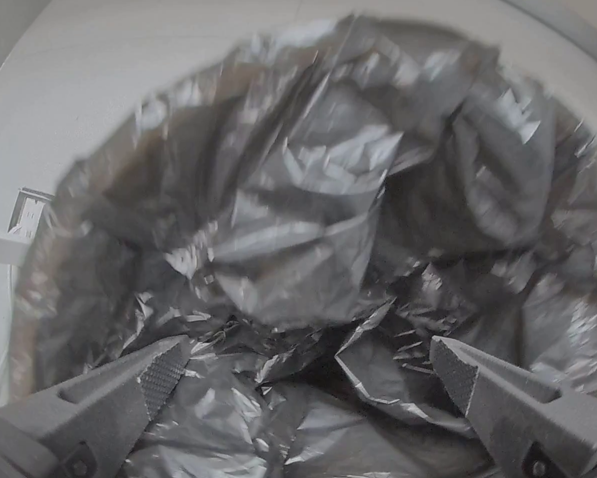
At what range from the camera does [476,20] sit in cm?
39.3

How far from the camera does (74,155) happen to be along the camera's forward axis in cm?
30.7

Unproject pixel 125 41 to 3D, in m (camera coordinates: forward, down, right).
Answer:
(0.344, -0.360, -0.329)

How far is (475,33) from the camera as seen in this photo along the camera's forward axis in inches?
15.05

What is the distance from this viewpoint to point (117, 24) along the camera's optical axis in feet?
1.154

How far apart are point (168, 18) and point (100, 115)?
234 millimetres

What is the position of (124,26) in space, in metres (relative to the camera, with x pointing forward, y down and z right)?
(0.351, -0.412, -0.354)

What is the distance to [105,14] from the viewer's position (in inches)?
14.07

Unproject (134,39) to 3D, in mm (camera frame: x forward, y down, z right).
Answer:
(345, -361, -310)

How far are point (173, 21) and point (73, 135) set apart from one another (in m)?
0.275

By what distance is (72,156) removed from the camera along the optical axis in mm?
306

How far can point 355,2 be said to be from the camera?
14.80 inches

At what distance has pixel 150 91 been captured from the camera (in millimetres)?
327

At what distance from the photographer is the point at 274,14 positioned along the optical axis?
0.361 meters
